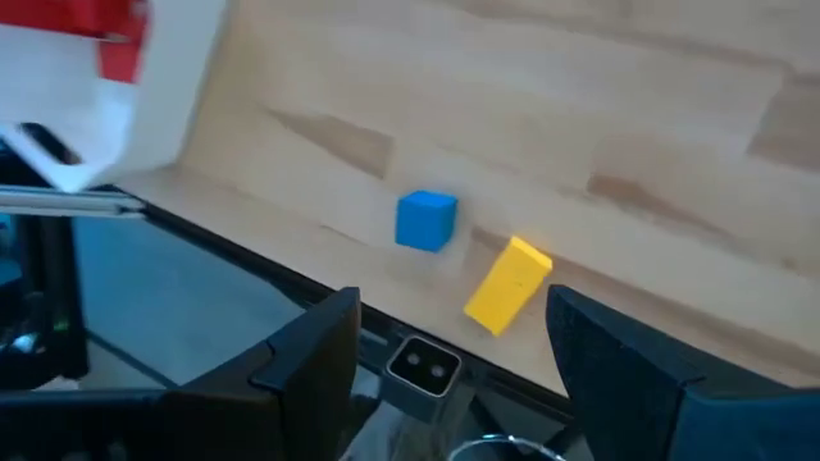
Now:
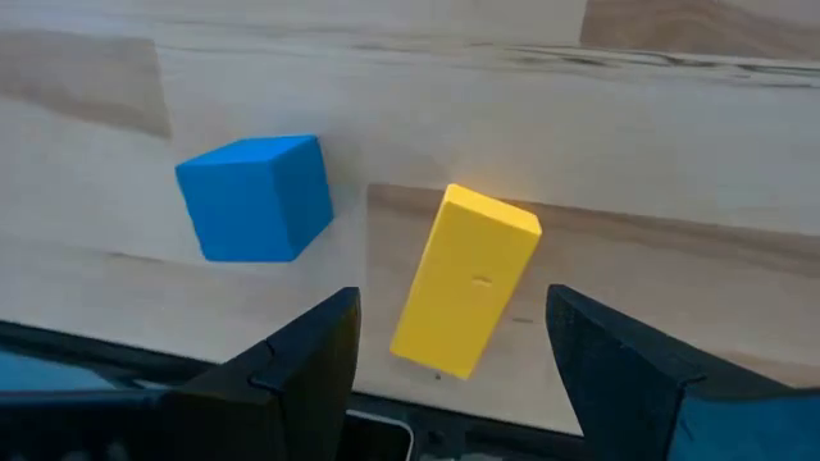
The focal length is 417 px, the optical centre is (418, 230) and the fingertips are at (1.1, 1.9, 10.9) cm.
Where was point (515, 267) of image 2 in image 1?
[535, 282]
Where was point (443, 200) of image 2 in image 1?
[510, 243]
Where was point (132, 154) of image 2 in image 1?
[361, 182]
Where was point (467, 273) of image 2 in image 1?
[512, 280]
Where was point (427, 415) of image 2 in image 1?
[469, 357]
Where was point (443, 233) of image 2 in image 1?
[506, 258]
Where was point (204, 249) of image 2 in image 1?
[397, 238]
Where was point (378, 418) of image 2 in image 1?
[445, 350]
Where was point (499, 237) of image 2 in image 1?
[532, 266]
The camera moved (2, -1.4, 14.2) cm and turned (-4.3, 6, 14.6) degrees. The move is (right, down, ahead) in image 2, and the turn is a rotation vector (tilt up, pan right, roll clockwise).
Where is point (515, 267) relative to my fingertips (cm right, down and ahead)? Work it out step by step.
Match in image 1: (535, 282)
Lens distortion: small
Corrected for the turn = (535, 282) rotated by (4.3, -6, -14.6) degrees = (494, 225)
Shift in y = 225 - 267 = -42 px
Pixels from centre = 225 - 230 = -5 px
Depth = (focal length * move down - pixels from centre * move ahead) / shift = (417 * (-1.4) - (-5) * 14.2) / (-42) = (-583.8 - (-71)) / (-42) = -512.8 / (-42) = 12.2 cm
Right of the camera = (x - centre x) * depth / focal length = (515 - 418) * 12.2 / 417 = 2.8 cm
Down from the camera = (y - centre y) * depth / focal length = (267 - 230) * 12.2 / 417 = 1.1 cm
From the fingertips = (right, down, depth) - fingertips = (2.8, 1.1, 12.2) - (1.1, 1.9, 10.9) = (1.7, -0.8, 1.3) cm
Is that point where the fingertips would close? maybe
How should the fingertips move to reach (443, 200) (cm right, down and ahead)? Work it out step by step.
Match in image 1: (510, 243)
Lens distortion: small
Corrected for the turn = (510, 243) rotated by (4.3, -6, -14.6) degrees = (462, 194)
Shift in x = 462 - 443 = 19 px
Pixels from centre = 462 - 418 = 44 px
Depth = (focal length * move right - pixels from centre * move ahead) / shift = (417 * 2 - 44 * 14.2) / 19 = (834 - 624.8) / 19 = 209.2 / 19 = 11.0 cm
Right of the camera = (x - centre x) * depth / focal length = (443 - 418) * 11.0 / 417 = 0.7 cm
Down from the camera = (y - centre y) * depth / focal length = (200 - 230) * 11.0 / 417 = -0.8 cm
From the fingertips = (right, down, depth) - fingertips = (0.7, -0.8, 11.0) - (1.1, 1.9, 10.9) = (-0.4, -2.7, 0.1) cm
Is that point where the fingertips would close? no
